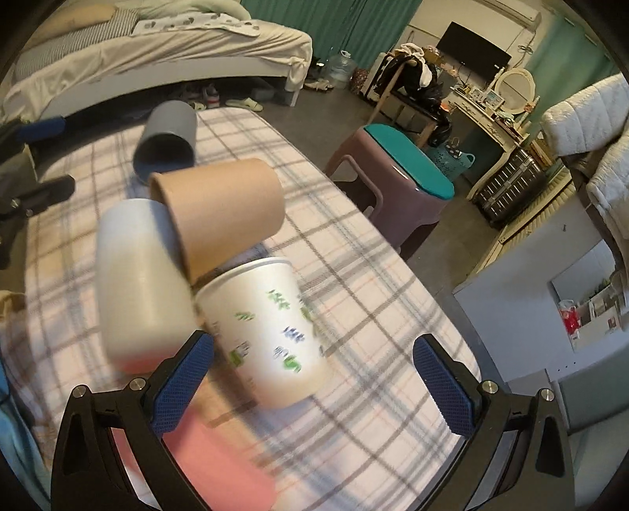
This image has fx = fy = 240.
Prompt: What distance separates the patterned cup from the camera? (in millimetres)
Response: 125

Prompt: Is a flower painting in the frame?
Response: no

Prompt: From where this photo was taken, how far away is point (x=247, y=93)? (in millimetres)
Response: 1445

